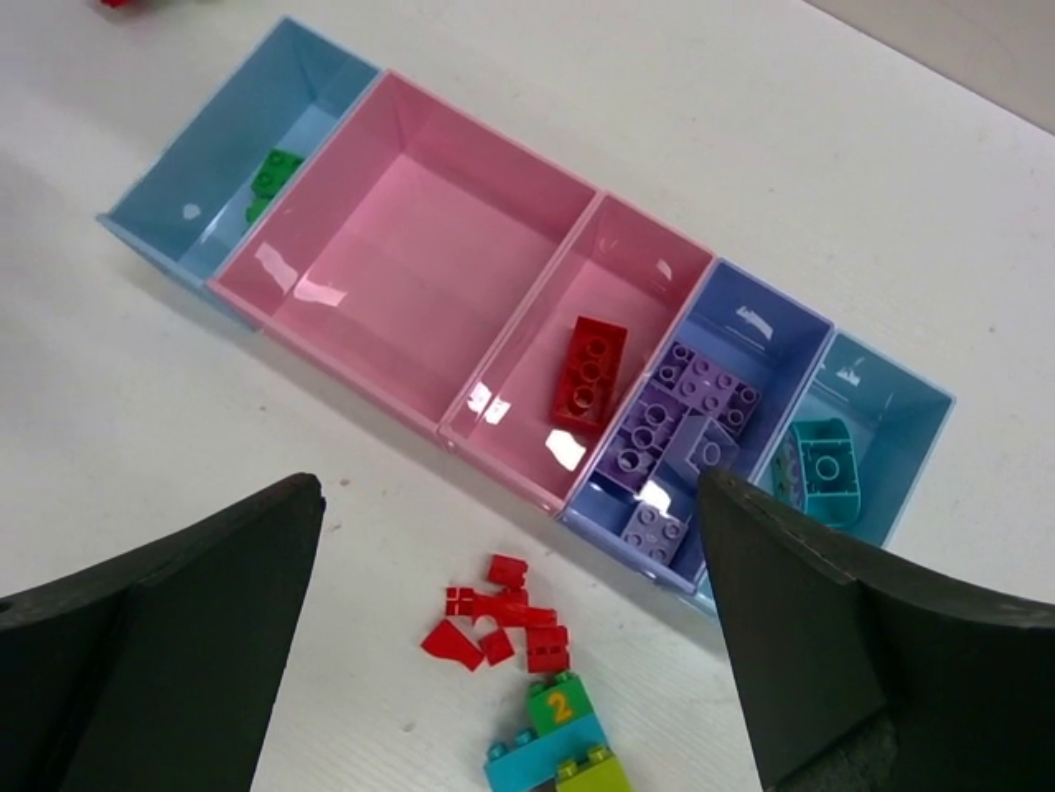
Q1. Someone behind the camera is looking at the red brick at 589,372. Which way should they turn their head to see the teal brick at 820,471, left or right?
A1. Right.

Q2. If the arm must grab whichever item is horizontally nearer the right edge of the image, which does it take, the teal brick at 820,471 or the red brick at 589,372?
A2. The teal brick.

